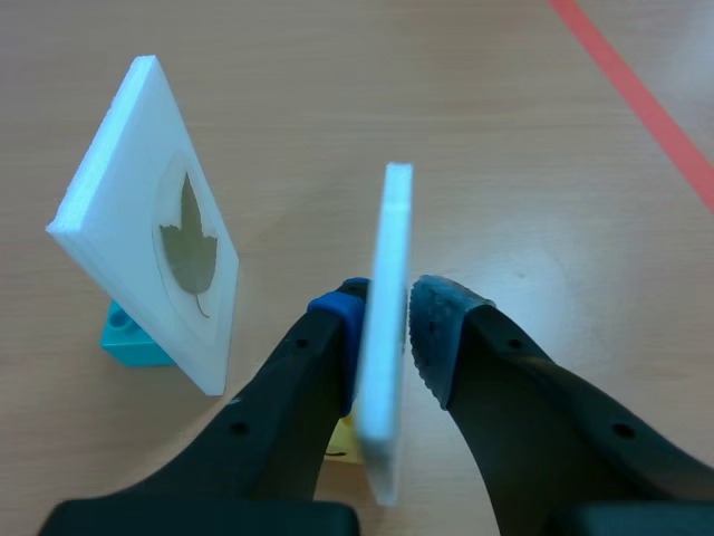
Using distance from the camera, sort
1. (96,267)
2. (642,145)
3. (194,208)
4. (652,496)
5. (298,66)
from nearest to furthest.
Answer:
(652,496) < (96,267) < (194,208) < (642,145) < (298,66)

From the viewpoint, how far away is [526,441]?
0.304 ft

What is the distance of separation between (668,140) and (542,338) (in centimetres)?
14.7

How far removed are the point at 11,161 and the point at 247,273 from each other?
138 mm

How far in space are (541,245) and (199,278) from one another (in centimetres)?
14.1

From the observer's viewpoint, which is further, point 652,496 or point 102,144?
point 102,144

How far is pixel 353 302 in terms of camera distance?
0.12 meters

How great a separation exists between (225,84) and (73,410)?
183 millimetres

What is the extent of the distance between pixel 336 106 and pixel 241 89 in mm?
55

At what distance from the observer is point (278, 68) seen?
254 millimetres

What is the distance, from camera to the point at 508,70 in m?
0.26

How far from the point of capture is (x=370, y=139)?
0.735ft

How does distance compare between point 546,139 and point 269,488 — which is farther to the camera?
point 546,139

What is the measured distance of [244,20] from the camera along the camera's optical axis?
11.01 inches

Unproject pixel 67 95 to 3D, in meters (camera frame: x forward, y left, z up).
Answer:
(0.237, 0.160, 0.099)

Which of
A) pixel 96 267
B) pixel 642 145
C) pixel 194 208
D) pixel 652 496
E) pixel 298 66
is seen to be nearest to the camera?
pixel 652 496

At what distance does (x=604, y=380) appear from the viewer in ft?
0.53

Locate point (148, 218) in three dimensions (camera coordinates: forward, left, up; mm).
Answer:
(107, 52, 14)

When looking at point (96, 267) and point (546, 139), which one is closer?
point (96, 267)

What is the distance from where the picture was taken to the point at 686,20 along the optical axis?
0.29m

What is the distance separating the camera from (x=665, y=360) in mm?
165

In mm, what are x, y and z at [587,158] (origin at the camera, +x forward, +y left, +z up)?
(221, -115, 60)

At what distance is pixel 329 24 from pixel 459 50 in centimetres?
8.5
